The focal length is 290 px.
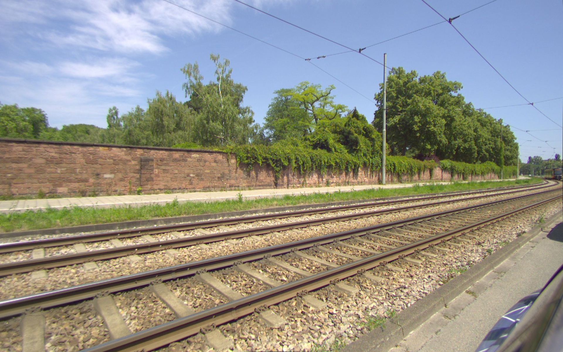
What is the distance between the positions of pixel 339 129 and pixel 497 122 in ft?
222

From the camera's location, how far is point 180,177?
1414 cm

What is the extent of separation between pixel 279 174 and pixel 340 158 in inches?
252

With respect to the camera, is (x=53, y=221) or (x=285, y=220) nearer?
(x=53, y=221)

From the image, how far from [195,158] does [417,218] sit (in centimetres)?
1039

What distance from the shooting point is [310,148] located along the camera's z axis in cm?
2191

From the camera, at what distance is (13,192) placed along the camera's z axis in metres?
10.3

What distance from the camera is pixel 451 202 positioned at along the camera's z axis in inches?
576

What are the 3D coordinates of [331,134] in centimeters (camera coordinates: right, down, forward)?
(491, -334, 2639)

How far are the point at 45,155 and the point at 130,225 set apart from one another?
6427 millimetres

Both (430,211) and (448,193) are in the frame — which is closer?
(430,211)

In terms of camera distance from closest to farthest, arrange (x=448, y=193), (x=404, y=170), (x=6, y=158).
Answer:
1. (x=6, y=158)
2. (x=448, y=193)
3. (x=404, y=170)

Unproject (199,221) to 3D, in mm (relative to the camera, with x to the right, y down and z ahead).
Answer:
(-2245, 1348, 8390)

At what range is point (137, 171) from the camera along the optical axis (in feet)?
42.4

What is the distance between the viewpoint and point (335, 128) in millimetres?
25091

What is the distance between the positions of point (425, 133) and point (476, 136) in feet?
70.5

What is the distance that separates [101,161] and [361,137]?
19185 mm

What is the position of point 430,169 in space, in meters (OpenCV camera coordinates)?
(18.55, -0.31, 35.49)

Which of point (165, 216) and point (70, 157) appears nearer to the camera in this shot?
point (165, 216)

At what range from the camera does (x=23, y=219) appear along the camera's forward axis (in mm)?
6575

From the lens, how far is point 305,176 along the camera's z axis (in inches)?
779

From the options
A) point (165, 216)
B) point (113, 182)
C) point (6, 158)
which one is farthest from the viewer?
point (113, 182)

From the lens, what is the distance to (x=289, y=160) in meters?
18.3
